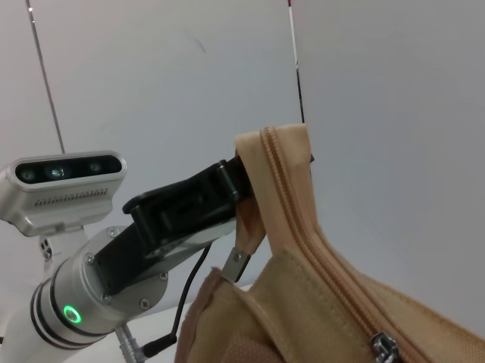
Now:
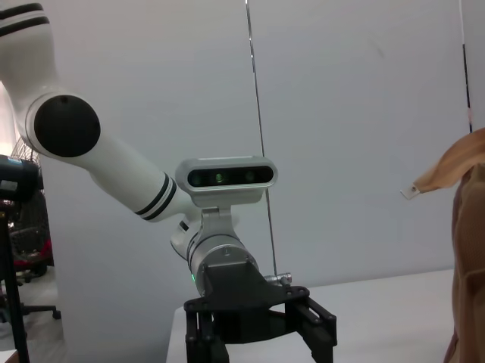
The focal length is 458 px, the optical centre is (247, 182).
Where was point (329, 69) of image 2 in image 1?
[137, 66]
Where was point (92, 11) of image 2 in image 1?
out of view
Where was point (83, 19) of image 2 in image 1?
out of view
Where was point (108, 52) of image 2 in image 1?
out of view
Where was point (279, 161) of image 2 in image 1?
hidden
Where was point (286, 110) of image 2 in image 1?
[87, 117]
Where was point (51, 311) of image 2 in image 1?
out of view
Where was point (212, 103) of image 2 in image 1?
out of view
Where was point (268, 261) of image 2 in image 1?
hidden
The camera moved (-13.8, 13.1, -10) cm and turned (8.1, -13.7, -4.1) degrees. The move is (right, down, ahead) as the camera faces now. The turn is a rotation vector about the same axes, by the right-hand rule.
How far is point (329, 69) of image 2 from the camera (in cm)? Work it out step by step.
In image 1: (137, 66)
Lens distortion: small
Corrected for the turn = (137, 66) rotated by (-8.1, 13.7, 4.1) degrees = (256, 132)
Shift in x = 256 - 329 = -73 px
Pixels from centre = 256 - 247 = 9 px
Depth = (focal length × move right - pixels from centre × move ahead) / shift = (458 × (-13.8) - 9 × (-10)) / (-73) = (-6320.4 - (-90)) / (-73) = -6230.4 / (-73) = 85.3 cm
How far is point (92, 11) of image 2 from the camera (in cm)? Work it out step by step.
In image 1: out of view, so can't triangulate
Estimated depth ≈ 82.0 cm
